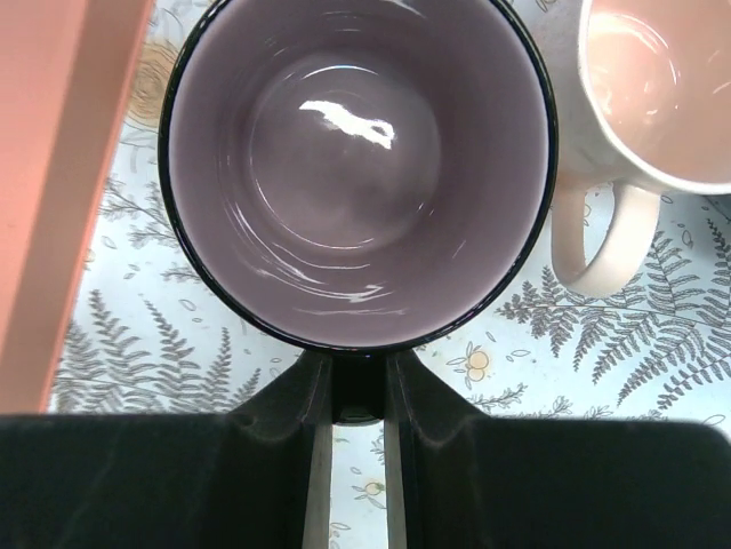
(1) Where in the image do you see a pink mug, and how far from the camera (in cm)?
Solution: x=668, y=92, 20.1 cm
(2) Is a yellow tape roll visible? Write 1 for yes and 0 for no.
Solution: 0
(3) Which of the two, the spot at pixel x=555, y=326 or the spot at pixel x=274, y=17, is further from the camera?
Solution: The spot at pixel x=555, y=326.
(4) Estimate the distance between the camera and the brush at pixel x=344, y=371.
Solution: I can't tell, because I don't see any brush.
